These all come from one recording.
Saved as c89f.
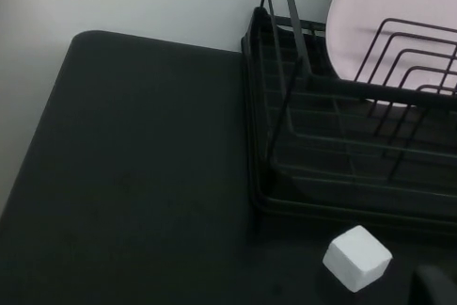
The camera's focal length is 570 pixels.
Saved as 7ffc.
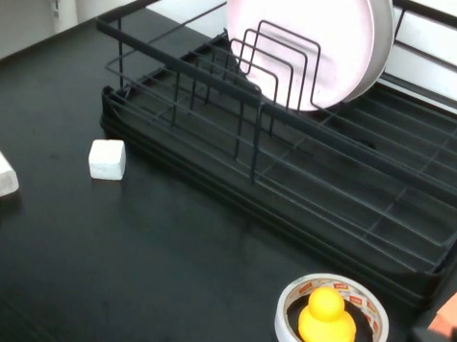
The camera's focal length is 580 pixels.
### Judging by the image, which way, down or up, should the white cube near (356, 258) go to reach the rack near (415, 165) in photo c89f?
up

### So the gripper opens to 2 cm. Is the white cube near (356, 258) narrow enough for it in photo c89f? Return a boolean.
false

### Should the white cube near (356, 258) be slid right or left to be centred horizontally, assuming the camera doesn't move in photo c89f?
left

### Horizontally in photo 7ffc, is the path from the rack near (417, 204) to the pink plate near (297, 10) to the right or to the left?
left

